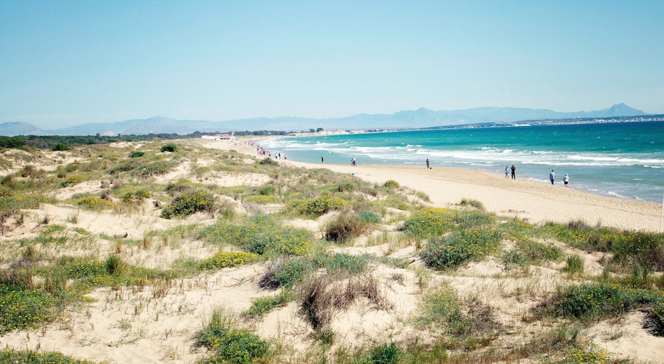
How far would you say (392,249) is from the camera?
27.4ft

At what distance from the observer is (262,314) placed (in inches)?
202

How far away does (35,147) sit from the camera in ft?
129

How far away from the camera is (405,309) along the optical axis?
5.36m

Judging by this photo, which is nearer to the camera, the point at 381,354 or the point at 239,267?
the point at 381,354

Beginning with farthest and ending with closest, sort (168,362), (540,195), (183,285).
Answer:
(540,195) > (183,285) > (168,362)

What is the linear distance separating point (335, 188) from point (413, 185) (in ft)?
37.3

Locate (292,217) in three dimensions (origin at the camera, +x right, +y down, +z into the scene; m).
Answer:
(-1.37, 1.22, 12.00)

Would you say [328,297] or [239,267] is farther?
[239,267]

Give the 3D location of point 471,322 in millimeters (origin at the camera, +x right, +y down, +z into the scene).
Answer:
(1983, 1998, 4953)

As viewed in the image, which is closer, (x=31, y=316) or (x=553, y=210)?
(x=31, y=316)

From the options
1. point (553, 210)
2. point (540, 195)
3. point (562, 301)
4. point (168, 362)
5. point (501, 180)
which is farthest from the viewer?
point (501, 180)

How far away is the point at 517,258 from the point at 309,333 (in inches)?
186

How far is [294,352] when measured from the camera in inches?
174

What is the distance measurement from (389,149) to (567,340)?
73.2 meters

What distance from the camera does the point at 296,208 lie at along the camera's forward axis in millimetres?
12953

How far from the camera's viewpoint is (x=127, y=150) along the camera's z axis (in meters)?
48.2

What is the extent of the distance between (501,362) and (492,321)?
95 cm

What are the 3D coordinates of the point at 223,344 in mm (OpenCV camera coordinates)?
(-1350, 2018, 4324)

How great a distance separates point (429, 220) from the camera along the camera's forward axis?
10180mm

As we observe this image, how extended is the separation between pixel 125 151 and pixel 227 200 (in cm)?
4104

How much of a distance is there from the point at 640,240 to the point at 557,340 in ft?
17.6

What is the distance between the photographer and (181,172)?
76.2ft
